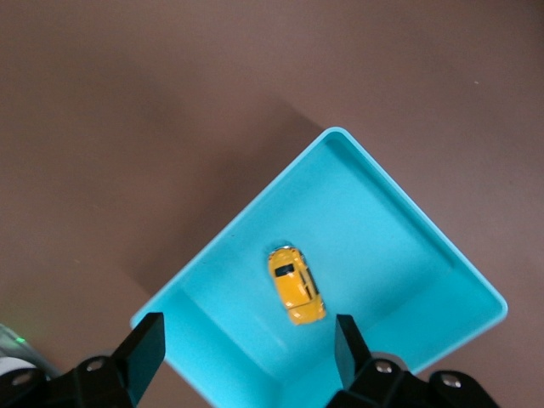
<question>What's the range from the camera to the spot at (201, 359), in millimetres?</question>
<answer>406 mm.</answer>
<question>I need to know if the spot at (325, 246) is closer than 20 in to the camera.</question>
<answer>Yes.</answer>
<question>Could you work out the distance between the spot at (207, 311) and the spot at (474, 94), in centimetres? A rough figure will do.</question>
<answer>43 cm.</answer>
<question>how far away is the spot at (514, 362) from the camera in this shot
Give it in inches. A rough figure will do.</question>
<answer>16 in.</answer>
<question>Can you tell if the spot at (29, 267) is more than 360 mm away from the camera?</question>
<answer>Yes.</answer>
